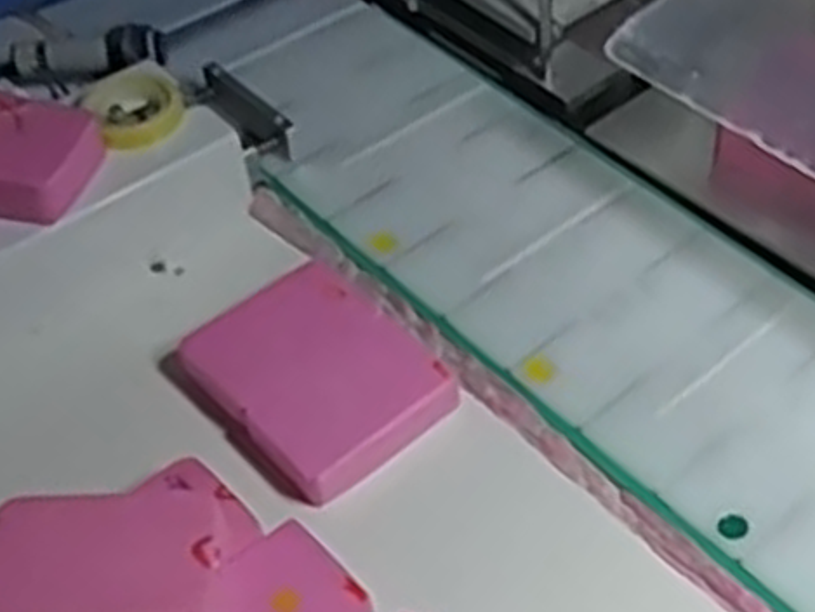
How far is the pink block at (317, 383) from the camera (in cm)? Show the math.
Edges: (246, 297), (397, 454)
Physical size ≈ 8.1 cm
Size in the image = √((397 - 246)² + (454 - 297)²) = 218 px
Focal length ≈ 1200 px
Depth = focal length · physical size / size in the image = 1200 · 8.1 / 218 = 44.6 cm
